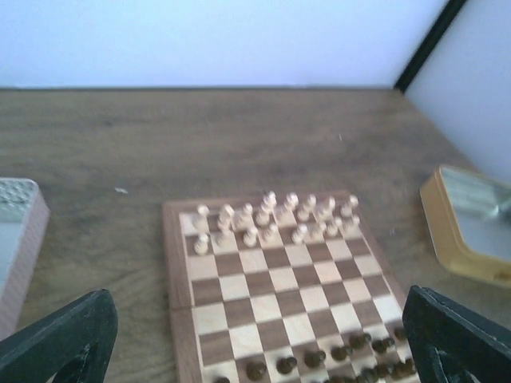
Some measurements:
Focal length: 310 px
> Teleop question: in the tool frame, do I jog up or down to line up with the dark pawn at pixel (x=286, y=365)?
down
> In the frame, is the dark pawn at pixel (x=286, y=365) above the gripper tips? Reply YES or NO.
NO
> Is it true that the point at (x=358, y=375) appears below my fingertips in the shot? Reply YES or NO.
YES
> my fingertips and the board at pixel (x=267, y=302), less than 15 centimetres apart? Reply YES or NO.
NO
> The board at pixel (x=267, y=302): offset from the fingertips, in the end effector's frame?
right 0.9 centimetres, down 18.7 centimetres, forward 19.6 centimetres
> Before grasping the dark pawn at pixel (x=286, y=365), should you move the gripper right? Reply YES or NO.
YES
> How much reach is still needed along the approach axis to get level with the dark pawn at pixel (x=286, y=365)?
12.9 centimetres
